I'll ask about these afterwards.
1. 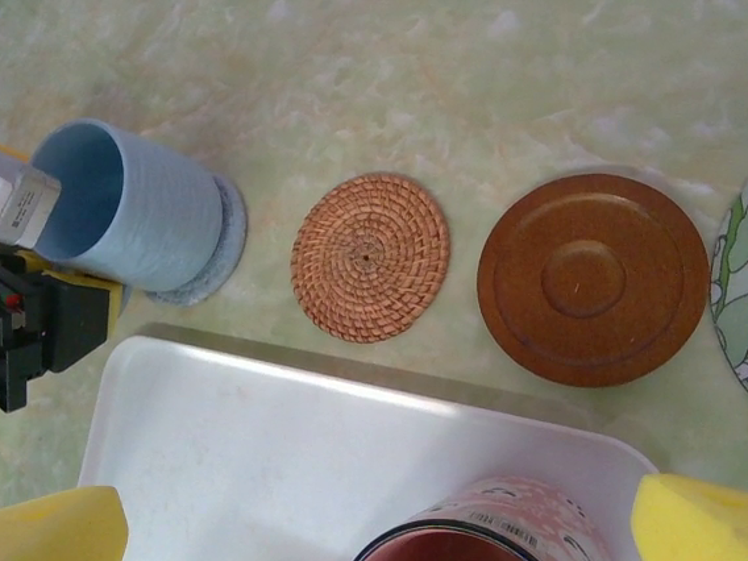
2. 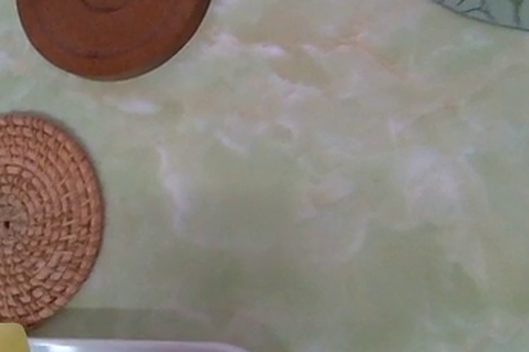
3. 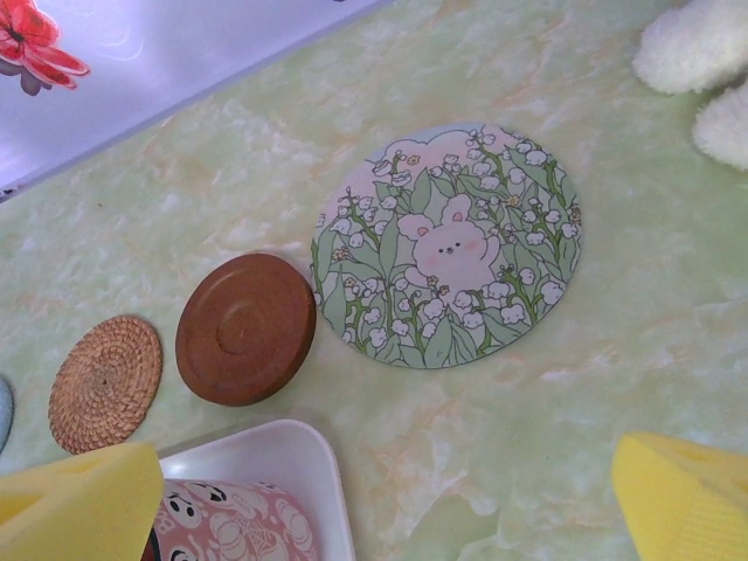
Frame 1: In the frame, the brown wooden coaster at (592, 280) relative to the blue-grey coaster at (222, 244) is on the right.
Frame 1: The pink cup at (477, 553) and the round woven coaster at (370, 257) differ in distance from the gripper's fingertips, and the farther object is the round woven coaster.
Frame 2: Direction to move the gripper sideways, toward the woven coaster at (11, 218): left.
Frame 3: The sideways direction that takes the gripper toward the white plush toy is right.
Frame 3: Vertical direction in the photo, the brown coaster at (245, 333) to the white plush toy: up.
